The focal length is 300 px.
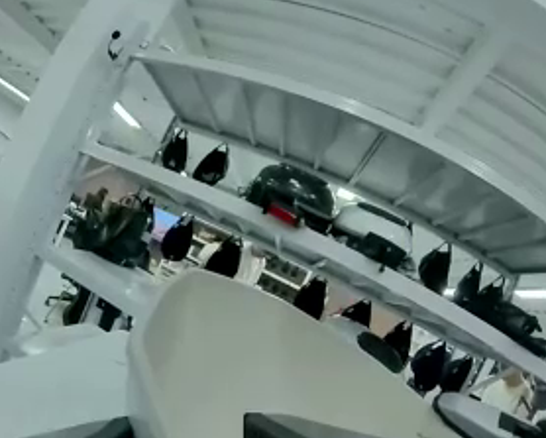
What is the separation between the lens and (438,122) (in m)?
2.06

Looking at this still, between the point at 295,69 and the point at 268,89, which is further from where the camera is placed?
the point at 295,69

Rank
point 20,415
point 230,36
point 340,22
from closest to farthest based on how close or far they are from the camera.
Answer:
point 20,415, point 340,22, point 230,36

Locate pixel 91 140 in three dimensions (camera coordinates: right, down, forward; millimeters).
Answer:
(-667, -330, 997)

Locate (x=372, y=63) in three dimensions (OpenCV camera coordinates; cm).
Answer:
(71.5, -107.4, 207.3)

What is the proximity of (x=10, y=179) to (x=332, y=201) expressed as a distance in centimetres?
114.5

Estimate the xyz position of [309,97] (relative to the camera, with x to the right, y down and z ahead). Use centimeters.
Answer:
(12.1, -37.6, 94.5)

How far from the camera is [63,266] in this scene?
868mm

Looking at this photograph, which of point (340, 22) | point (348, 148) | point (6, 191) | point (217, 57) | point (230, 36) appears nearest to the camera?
point (6, 191)

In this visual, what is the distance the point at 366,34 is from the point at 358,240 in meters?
1.61

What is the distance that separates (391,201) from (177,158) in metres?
1.10

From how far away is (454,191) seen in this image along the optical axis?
3.613 ft

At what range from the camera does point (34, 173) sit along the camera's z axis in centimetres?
81.6

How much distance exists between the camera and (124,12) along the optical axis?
0.97m

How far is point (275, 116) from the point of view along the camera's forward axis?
1.20m

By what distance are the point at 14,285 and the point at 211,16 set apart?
228.7 cm

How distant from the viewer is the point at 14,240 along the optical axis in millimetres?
786

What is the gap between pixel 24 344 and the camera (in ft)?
2.59

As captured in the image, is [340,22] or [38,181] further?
[340,22]

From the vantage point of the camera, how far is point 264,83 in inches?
37.76

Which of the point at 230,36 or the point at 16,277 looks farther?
the point at 230,36

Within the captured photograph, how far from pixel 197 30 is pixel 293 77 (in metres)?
0.88

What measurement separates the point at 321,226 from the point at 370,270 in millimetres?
230
